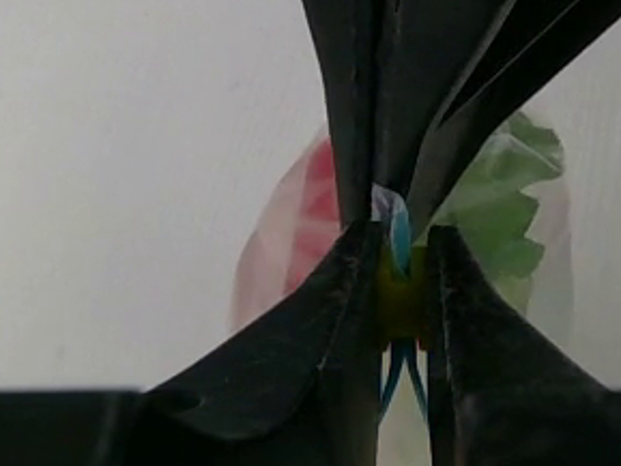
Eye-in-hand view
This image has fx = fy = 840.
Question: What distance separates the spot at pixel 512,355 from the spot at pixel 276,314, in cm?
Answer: Around 3.0cm, point to point.

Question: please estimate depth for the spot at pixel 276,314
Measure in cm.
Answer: It's about 10.4cm away.

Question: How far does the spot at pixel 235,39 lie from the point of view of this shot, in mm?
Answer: The depth is 372mm.

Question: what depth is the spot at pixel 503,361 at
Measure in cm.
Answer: The depth is 8.5cm.

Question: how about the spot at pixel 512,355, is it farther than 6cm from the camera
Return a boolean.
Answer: True

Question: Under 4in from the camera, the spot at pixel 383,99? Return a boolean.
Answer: False

